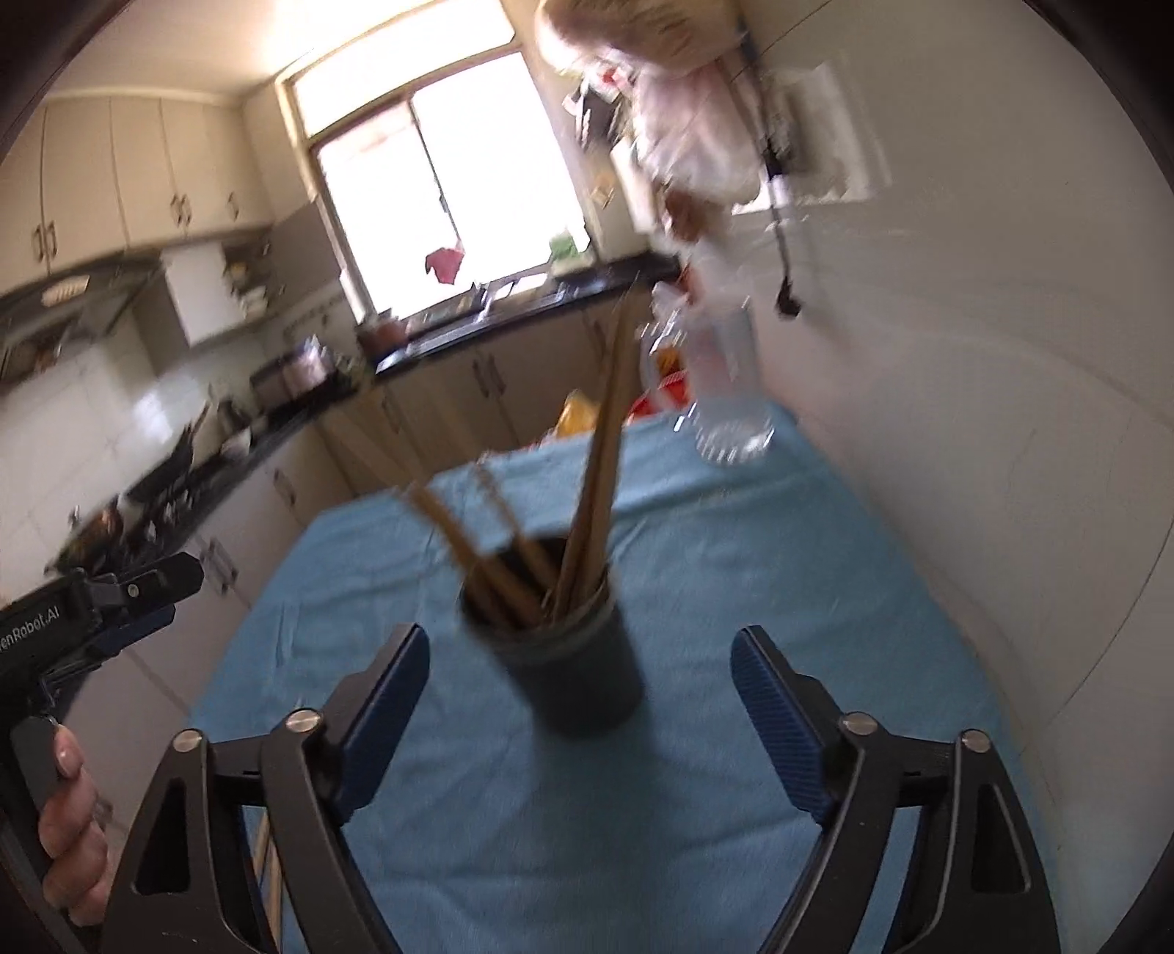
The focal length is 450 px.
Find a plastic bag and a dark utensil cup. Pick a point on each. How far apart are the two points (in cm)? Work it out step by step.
Plastic bag: at (695, 144), depth ≈ 47.0 cm
Dark utensil cup: at (577, 671), depth ≈ 20.9 cm
Gap in the image plane ≈ 62.0 cm
Depth gap = 47.0 - 20.9 = 26.1 cm
Total distance = sqrt(gap in the image plane^2 + depth gap^2) = sqrt(62.0^2 + 26.1^2) = 67.3 cm
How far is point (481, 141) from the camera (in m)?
1.464
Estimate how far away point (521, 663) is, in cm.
20.1
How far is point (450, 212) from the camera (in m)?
1.646
